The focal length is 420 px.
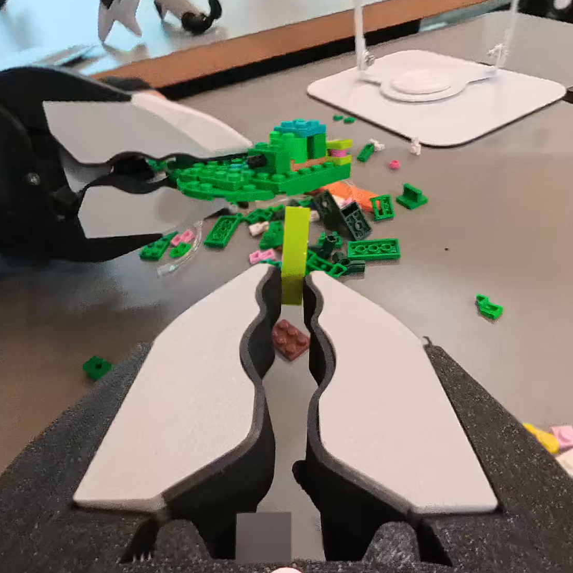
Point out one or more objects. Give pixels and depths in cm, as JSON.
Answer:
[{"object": "white stand", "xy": [440, 93], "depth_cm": 42.0}]

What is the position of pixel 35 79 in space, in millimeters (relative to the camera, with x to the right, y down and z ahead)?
(-107, -88, 185)

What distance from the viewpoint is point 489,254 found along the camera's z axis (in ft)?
0.834

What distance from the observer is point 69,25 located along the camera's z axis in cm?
76.1

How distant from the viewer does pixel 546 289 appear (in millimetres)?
228

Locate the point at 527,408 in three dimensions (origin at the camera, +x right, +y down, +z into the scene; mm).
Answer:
(105, 54, 179)

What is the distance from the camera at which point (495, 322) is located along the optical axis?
0.216 metres

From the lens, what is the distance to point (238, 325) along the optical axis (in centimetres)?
9.9

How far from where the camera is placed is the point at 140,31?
58.7 cm

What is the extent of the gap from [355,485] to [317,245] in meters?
0.214

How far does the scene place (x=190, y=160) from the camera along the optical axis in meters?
0.199

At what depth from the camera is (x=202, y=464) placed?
6.7cm

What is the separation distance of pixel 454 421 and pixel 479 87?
0.447 meters

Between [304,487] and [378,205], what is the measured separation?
199 mm
